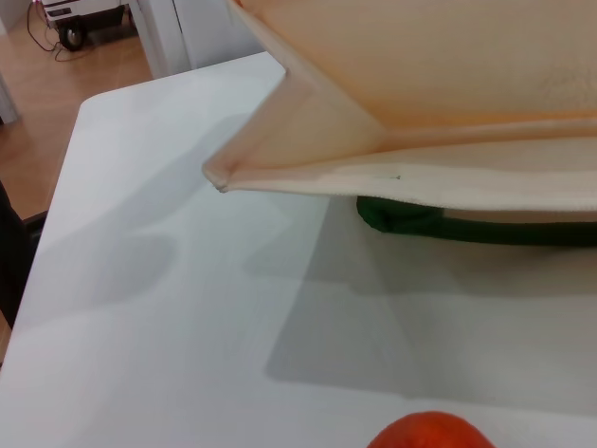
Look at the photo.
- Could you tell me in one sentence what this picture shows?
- A beige fabric item with a dark green strap is over a white tabletop, with a round red object at the bottom edge and a brownish floor in the background.
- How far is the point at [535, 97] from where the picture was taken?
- 37.3 cm
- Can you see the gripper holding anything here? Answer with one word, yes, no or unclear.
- Unclear
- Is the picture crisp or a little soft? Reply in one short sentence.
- The picture is a little soft and grainy.
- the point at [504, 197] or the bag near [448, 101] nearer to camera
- the point at [504, 197]
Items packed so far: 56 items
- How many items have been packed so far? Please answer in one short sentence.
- So far, 56 items have been packed.
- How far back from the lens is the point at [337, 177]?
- 27.6 cm
